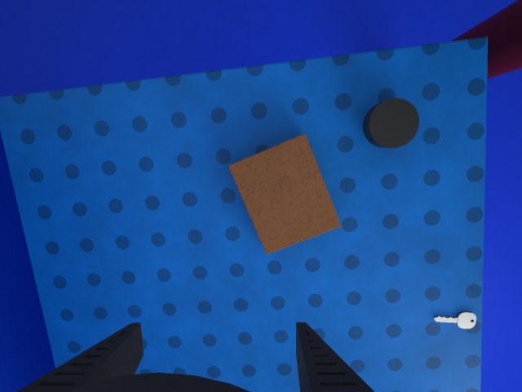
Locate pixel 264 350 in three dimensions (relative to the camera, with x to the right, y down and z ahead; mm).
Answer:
(4, 211, 412)

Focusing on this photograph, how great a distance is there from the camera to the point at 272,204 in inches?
13.77

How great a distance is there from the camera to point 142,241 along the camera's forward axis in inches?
15.65

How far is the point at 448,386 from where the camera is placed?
40.4 cm

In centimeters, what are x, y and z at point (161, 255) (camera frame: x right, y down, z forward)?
(-13.3, 7.9, 39.9)

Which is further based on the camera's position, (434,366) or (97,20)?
(97,20)

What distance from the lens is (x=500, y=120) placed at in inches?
37.64

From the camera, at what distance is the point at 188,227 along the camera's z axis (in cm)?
39.0

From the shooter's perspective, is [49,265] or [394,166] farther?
[49,265]

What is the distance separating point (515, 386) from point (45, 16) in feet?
6.863

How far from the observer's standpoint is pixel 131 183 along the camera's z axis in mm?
385

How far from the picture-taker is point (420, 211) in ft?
1.206

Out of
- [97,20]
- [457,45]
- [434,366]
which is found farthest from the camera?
[97,20]

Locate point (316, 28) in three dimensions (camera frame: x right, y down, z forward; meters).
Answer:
(0.176, -0.528, 0.946)

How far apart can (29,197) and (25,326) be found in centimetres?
32.9

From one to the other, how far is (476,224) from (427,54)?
209 millimetres

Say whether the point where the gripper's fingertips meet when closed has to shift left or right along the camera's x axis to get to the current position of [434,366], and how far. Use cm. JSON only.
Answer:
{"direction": "right", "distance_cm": 24.8}

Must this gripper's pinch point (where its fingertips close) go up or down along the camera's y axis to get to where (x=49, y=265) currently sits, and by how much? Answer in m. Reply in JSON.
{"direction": "down", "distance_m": 0.038}

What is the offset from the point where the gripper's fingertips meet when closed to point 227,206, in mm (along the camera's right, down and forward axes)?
(-26, -43, 262)

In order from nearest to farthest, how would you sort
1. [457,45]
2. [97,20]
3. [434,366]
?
[457,45] → [434,366] → [97,20]

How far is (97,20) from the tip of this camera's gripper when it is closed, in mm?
1189

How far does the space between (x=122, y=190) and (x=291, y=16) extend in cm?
83.4

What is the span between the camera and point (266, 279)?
395 millimetres

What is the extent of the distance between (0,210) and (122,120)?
1.183ft

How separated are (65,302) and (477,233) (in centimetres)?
55.2

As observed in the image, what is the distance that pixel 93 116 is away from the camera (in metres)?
0.374

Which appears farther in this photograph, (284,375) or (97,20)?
(97,20)
